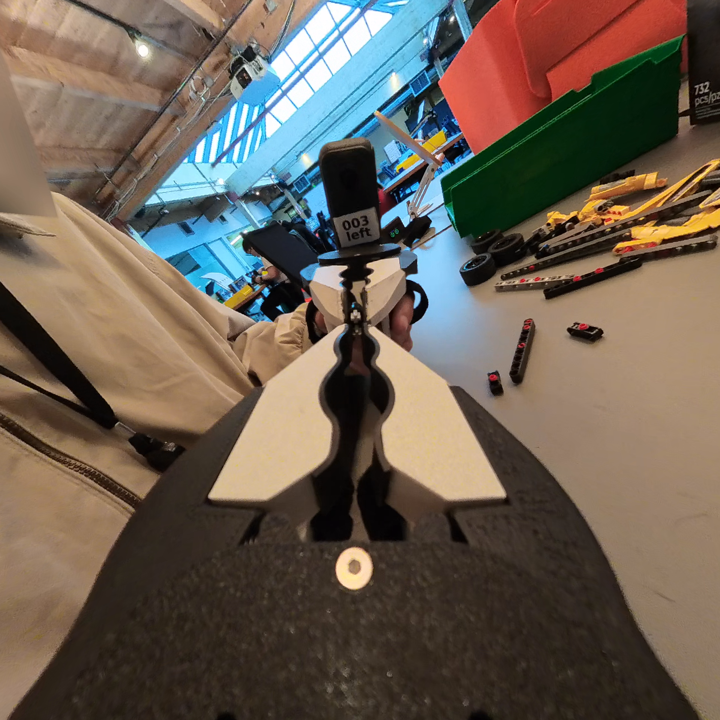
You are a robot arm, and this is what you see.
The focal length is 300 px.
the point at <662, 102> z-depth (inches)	14.7
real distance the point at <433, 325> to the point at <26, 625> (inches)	15.3
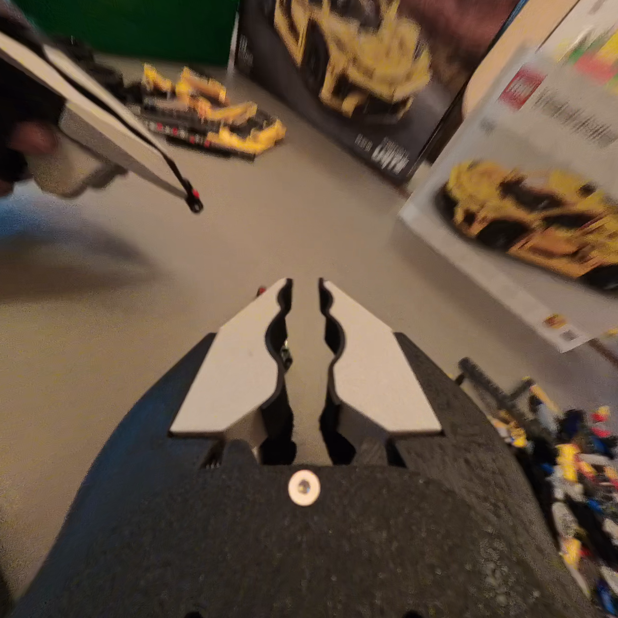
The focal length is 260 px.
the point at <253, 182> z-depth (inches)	12.2
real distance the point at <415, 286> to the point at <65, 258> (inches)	12.5
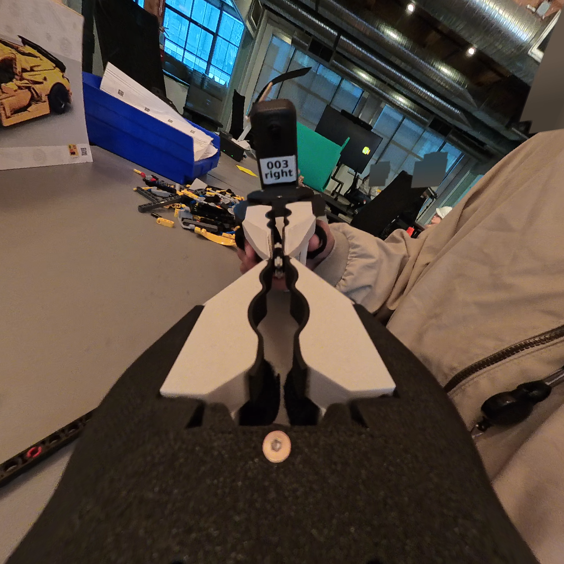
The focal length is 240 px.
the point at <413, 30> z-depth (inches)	145.5
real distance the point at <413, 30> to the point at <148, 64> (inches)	182.2
